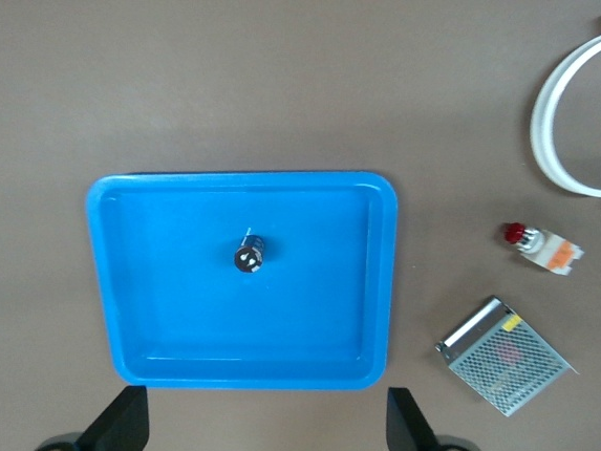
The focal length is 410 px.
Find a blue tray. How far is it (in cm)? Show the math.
Position in the image: (195, 322)
Edge pixels: (99, 281), (391, 281)
Apparent span = 391 - 99 = 292 px
Actual span ≈ 32.9 cm
Depth = focal length · actual span / apparent span = 410 · 32.9 / 292 = 46.2 cm
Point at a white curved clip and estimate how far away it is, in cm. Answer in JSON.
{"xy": [544, 110], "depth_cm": 41.5}
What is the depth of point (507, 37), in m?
0.41
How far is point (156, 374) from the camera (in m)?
0.50
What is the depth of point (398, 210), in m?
0.46
